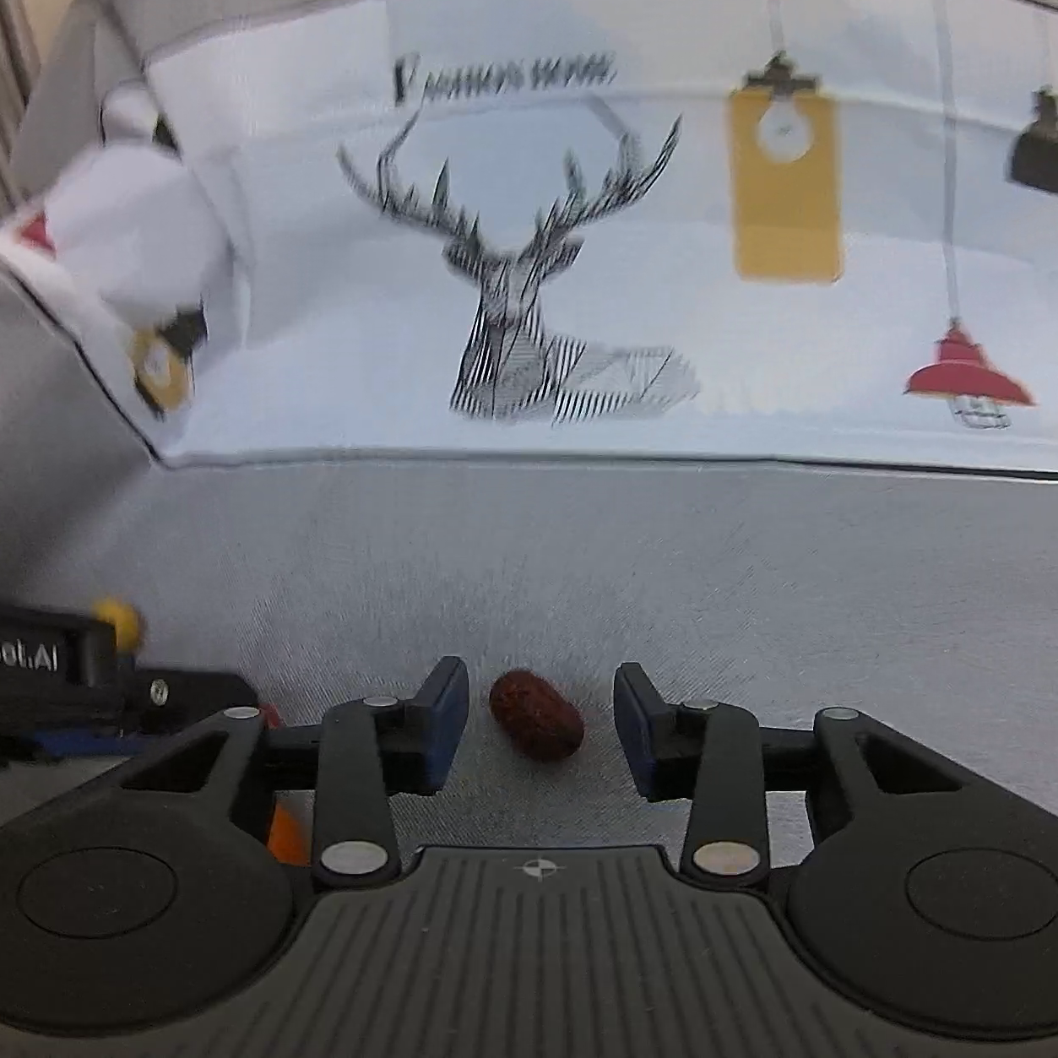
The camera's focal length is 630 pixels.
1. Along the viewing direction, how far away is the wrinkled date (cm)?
17.9 centimetres
